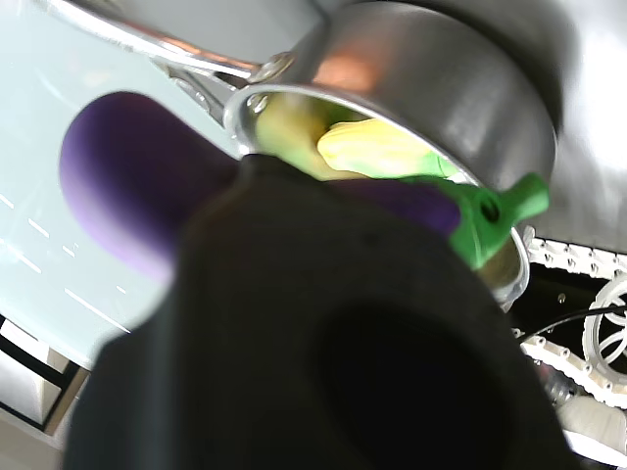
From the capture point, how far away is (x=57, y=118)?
39.1 cm

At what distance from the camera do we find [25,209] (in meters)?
0.407

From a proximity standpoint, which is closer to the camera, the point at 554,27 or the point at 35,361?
the point at 554,27

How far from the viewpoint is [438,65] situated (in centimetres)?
17.0

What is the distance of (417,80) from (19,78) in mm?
428

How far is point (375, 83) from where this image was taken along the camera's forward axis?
166 mm

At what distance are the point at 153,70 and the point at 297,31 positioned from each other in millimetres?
247

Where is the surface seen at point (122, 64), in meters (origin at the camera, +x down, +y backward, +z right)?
(-0.205, -0.424, -0.212)

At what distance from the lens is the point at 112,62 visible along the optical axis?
41.4 cm

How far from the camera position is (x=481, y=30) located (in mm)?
191

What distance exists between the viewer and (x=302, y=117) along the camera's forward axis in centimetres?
32.3

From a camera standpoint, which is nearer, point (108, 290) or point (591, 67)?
point (591, 67)

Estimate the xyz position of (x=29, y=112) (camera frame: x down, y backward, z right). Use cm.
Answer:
(-14.2, -37.0, -30.8)

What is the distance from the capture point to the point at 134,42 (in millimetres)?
209

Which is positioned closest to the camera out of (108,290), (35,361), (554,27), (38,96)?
(554,27)

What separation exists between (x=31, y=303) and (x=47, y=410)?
7.157 feet

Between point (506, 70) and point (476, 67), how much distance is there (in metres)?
0.021

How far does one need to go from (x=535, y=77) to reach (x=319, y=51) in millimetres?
125

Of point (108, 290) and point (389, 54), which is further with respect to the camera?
point (108, 290)

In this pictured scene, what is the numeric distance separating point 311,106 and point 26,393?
8.193ft

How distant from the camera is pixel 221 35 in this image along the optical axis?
338 mm

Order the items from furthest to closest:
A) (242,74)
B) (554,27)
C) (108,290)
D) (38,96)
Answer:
(108,290) > (38,96) > (242,74) > (554,27)

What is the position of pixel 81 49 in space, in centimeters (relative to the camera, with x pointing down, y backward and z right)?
(-21.7, -38.5, -25.4)
